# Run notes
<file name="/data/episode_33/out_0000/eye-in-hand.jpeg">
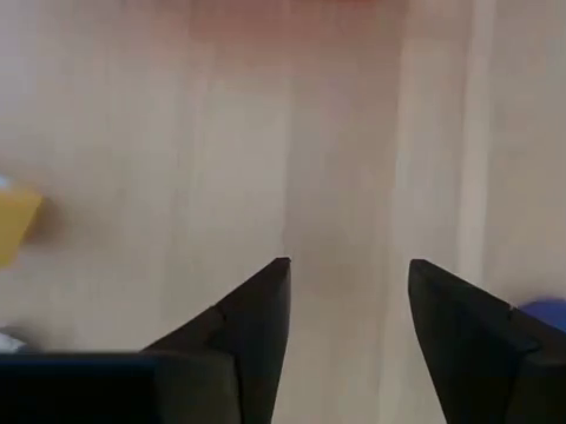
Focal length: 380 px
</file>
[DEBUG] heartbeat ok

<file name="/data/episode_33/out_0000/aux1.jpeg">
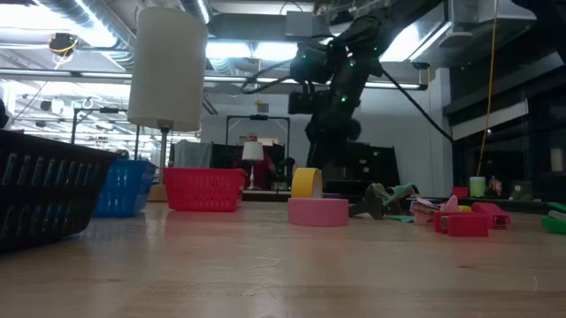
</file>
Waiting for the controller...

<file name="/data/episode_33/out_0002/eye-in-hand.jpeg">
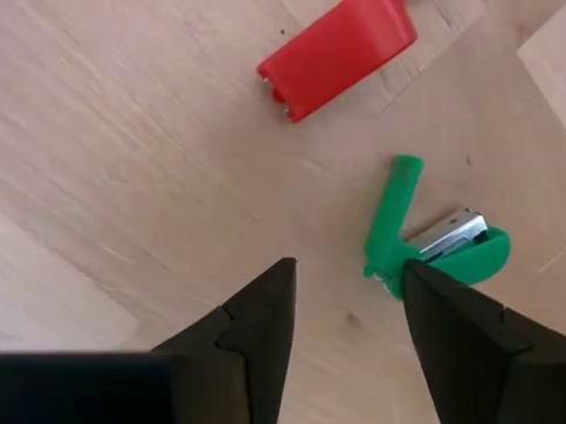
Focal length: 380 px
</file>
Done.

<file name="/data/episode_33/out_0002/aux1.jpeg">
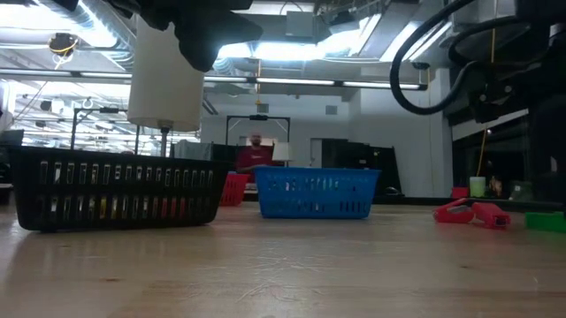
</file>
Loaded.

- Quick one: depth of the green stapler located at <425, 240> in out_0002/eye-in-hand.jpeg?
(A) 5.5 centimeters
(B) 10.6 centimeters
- B
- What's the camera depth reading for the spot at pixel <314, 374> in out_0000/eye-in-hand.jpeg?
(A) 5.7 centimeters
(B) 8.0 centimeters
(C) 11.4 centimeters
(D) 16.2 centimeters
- D
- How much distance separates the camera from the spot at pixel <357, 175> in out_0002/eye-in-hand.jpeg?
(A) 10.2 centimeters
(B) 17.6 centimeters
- A
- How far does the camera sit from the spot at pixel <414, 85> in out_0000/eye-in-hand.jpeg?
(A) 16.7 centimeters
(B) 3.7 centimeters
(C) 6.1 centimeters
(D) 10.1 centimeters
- A
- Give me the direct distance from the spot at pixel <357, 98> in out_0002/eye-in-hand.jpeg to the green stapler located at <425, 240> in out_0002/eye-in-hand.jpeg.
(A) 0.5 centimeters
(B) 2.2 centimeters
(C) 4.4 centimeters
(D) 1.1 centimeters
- C
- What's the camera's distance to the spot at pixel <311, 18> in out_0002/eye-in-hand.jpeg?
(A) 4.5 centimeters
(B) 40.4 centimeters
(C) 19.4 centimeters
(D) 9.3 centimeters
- D
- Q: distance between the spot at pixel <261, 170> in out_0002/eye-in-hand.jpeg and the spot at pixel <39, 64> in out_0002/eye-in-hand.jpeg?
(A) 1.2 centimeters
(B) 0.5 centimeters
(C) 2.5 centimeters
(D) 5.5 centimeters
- D
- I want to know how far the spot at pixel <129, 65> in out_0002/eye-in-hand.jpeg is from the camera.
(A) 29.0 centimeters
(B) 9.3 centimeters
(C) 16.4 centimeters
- B
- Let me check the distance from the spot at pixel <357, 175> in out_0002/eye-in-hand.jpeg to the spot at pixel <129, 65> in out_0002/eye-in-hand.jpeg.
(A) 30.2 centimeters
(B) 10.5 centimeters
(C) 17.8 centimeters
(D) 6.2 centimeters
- D
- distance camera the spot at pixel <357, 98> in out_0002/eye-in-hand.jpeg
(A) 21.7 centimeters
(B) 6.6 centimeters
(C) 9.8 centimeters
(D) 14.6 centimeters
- C
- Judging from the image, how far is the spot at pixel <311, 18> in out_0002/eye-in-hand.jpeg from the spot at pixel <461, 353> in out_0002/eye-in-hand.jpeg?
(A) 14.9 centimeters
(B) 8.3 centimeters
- B
